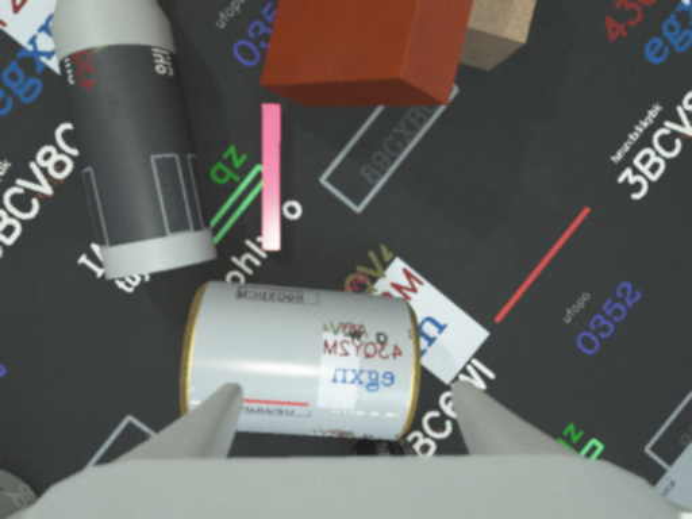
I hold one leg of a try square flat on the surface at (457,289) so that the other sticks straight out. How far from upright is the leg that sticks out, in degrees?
0
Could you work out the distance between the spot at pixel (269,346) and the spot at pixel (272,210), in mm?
86
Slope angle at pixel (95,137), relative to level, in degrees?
25
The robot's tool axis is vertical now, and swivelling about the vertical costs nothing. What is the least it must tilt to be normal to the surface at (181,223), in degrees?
41
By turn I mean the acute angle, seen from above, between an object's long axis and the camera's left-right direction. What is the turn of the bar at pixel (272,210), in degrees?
89
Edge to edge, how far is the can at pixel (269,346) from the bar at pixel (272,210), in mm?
23
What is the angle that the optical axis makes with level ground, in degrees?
83
